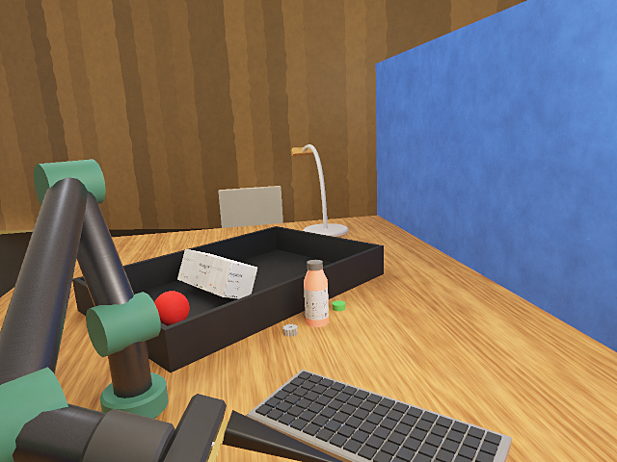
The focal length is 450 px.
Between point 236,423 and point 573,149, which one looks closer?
point 236,423

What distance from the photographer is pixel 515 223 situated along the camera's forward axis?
953 mm

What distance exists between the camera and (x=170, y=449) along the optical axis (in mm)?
346

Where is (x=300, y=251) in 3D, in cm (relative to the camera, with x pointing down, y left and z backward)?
(6.1, 2.4, -132.5)

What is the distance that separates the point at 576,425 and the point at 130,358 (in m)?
0.574

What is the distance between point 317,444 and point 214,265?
53.8 cm

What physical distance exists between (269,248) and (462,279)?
0.574 meters

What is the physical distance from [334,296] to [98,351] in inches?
21.03

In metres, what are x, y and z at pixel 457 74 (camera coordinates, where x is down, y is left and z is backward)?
(-0.396, -0.376, -1.134)

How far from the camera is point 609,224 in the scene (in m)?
0.714

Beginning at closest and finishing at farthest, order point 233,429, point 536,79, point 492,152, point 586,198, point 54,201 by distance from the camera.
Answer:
point 233,429, point 54,201, point 586,198, point 536,79, point 492,152

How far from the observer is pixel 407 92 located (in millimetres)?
1450

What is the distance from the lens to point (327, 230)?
1.549 meters

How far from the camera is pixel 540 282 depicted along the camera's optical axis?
35.06 inches

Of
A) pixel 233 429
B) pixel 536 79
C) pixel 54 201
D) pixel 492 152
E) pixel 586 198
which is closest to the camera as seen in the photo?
pixel 233 429

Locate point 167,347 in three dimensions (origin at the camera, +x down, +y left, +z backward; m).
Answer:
(0.186, 0.224, -0.712)

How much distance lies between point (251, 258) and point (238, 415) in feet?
2.980

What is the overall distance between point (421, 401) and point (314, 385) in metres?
0.150

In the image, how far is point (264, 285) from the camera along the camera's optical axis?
1.090 m

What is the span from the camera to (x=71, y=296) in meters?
1.081

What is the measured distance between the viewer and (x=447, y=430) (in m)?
0.540

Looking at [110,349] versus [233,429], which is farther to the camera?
[110,349]
